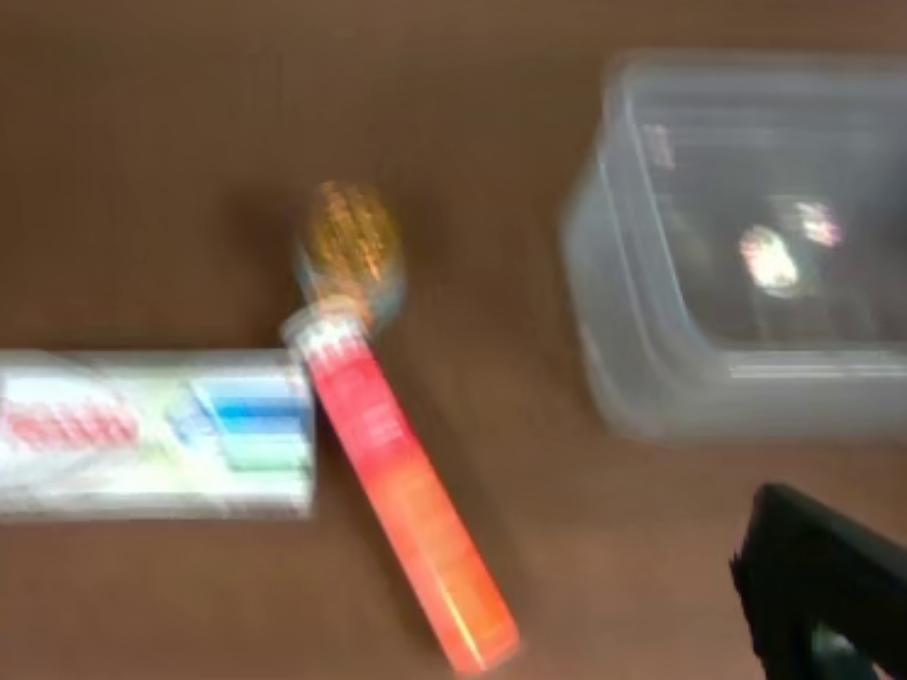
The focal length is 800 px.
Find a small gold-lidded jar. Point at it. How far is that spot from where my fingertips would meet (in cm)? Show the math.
Where the fingertips would meet: at (354, 534), depth ≈ 9.5 cm
Small gold-lidded jar: at (349, 240), depth ≈ 33.4 cm
Forward = object depth - fingertip depth = 33.4 - 9.5 = 23.9 cm
Right of the fingertips ≈ -0.4 cm
Down from the fingertips ≈ -4.0 cm
Total distance = sqrt(forward^2 + right^2 + down^2) = sqrt(23.9^2 + (-0.4)^2 + (-4.0)^2) = 24.2 cm
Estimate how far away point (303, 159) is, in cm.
41.9
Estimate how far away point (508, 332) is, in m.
0.371
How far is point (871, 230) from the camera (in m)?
0.414
